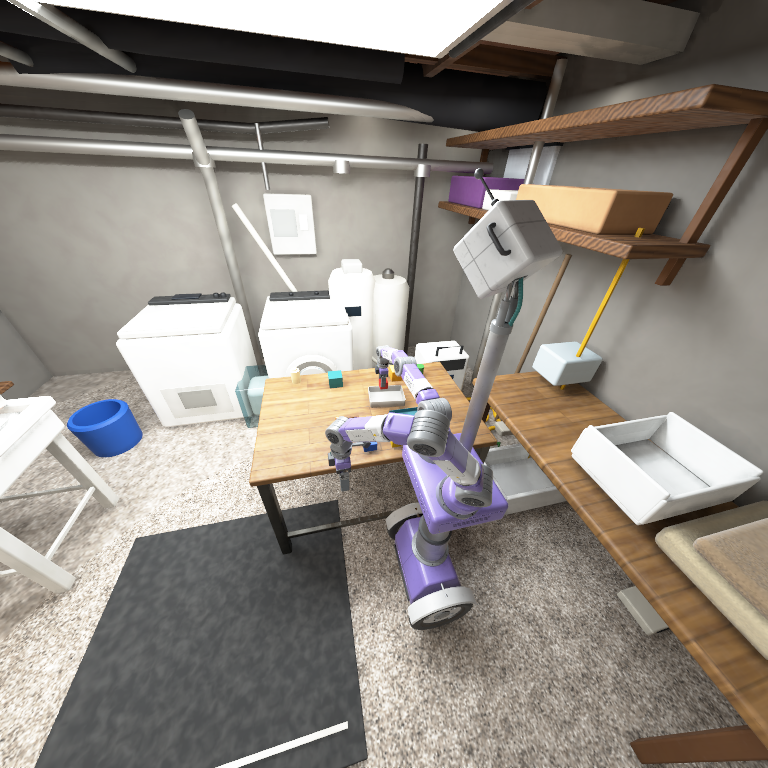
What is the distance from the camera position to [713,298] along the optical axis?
4.508 ft

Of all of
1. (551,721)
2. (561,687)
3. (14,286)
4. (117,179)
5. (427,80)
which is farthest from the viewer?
(14,286)

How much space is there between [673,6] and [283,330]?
282.2cm

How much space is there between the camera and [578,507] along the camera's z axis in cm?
132.3

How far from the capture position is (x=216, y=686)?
1.34 meters

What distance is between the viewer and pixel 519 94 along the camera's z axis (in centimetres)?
206.2

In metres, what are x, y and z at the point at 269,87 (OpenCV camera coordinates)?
(-0.798, -2.067, 1.997)

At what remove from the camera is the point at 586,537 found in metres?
1.98

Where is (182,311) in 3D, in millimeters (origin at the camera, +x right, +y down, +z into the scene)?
(-1711, -616, 2432)

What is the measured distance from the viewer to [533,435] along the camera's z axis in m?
1.67

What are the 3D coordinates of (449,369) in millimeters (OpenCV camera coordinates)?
(623, -138, 2723)

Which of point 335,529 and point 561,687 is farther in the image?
point 335,529

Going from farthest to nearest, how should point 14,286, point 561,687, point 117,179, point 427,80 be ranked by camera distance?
1. point 14,286
2. point 117,179
3. point 427,80
4. point 561,687

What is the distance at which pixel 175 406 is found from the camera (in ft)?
8.26

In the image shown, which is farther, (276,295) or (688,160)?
(276,295)

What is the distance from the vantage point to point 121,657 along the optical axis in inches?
55.21

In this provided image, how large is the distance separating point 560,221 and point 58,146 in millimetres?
3457

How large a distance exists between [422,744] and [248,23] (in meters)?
3.12

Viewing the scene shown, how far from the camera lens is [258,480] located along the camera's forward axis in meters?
1.34

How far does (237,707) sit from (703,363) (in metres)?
2.75

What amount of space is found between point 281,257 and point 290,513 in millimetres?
2513

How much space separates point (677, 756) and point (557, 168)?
317.7cm

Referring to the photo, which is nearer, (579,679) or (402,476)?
(579,679)
